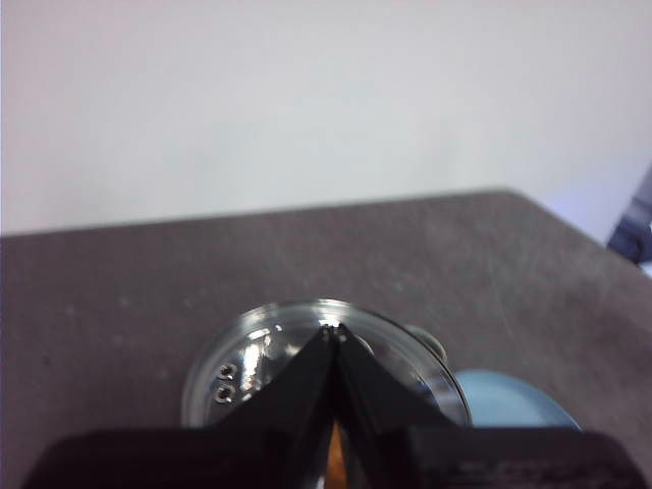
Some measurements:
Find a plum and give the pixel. Not in view.
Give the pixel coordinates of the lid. x=266, y=350
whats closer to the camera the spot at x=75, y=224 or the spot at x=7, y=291 The spot at x=7, y=291.
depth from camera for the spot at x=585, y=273 90.9 cm.
